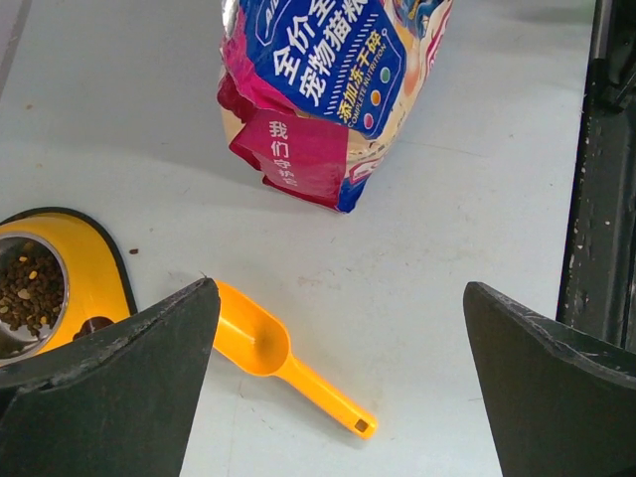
1. How far is the spot at column 187, row 298 from me, looking through this camera? Answer in mm.
127 millimeters.
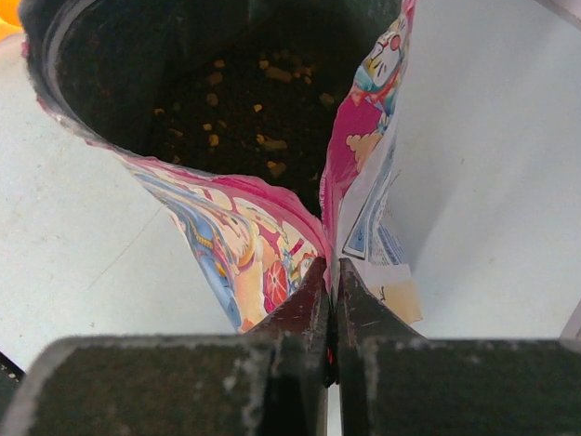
2. How far is the spot at column 148, row 315 from me, looking through this camera? Answer in mm.
426 millimeters.
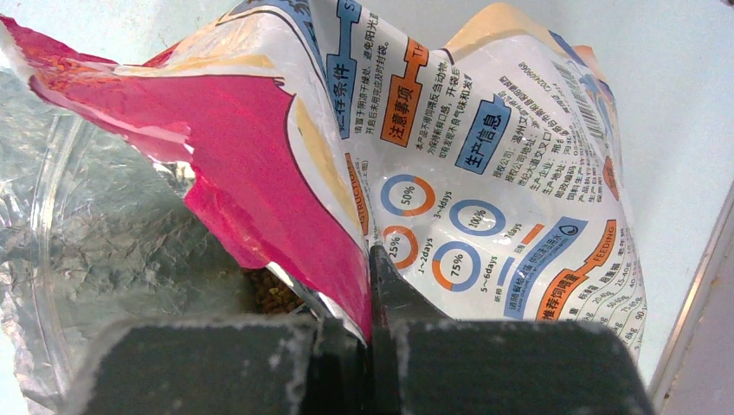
3. How far is the spot at column 476, row 271 from me, looking through this camera? Answer in mm.
189 millimeters.
